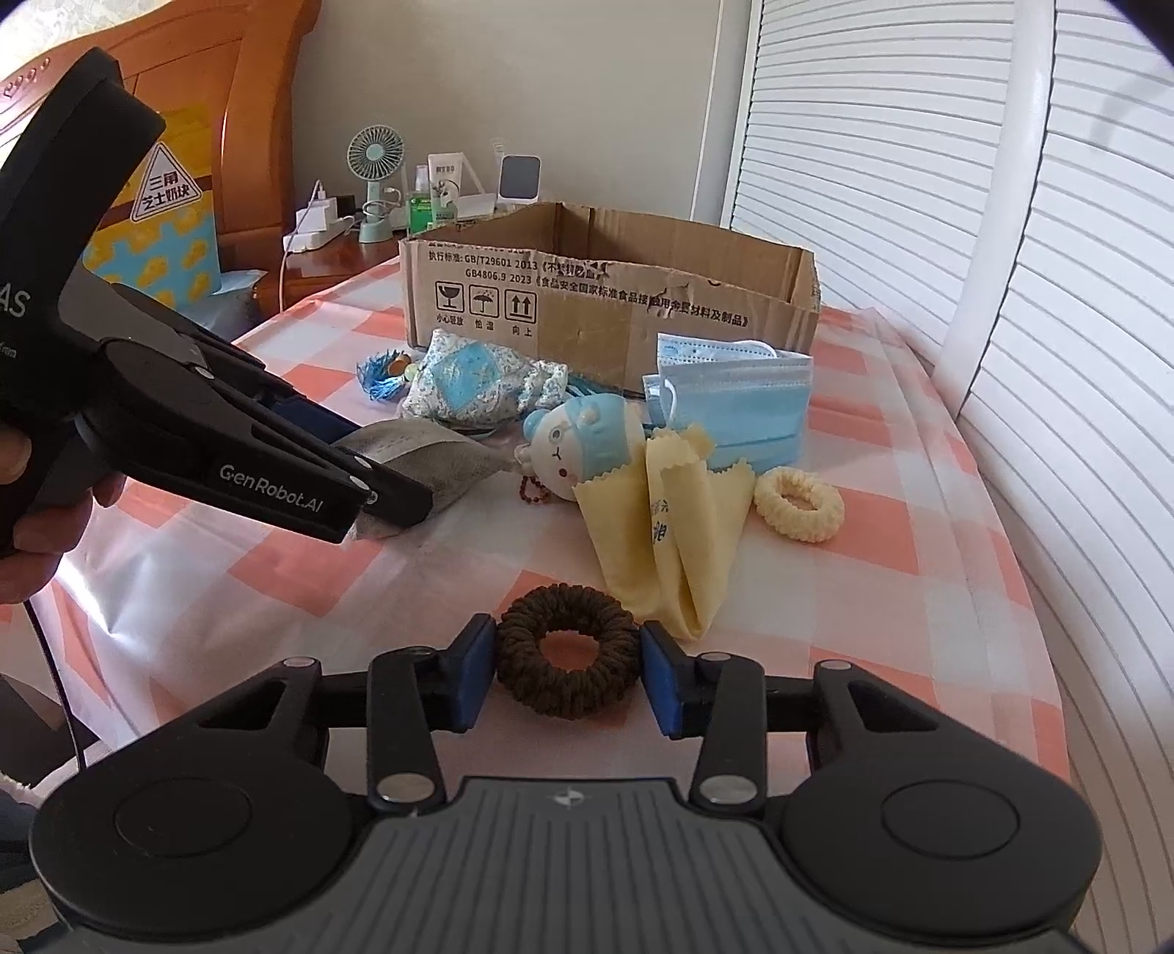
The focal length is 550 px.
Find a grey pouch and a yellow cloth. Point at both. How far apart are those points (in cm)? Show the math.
Grey pouch: at (417, 448), depth ≈ 20.6 cm
Yellow cloth: at (666, 521), depth ≈ 19.1 cm
Difference in the image plane ≈ 9.7 cm
Depth difference = 20.6 - 19.1 = 1.5 cm
Total distance = √(difference in the image plane² + depth difference²) = √(9.7² + 1.5²) = 9.8 cm
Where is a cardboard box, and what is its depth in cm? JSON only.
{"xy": [580, 286], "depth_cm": 28.3}
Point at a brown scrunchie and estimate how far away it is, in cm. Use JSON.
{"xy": [577, 693], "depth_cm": 12.5}
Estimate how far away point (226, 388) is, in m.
0.133
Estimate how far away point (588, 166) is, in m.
0.948
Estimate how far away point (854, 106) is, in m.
0.502
